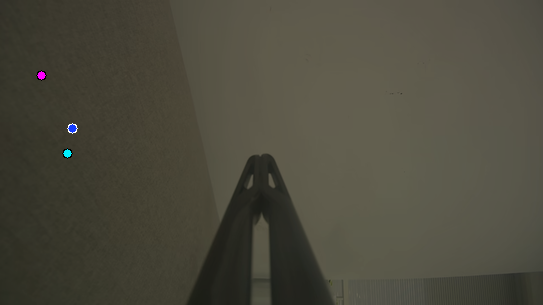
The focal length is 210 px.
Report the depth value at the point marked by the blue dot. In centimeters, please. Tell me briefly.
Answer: Roughly 13.7 centimetres.
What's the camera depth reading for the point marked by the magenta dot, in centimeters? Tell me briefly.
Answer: About 11.6 centimetres from the camera.
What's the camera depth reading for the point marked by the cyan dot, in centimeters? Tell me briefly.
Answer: The camera is 13.3 centimetres from the point marked by the cyan dot.
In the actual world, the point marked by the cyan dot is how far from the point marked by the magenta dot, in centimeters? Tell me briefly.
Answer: They're about 5.0 centimetres apart.
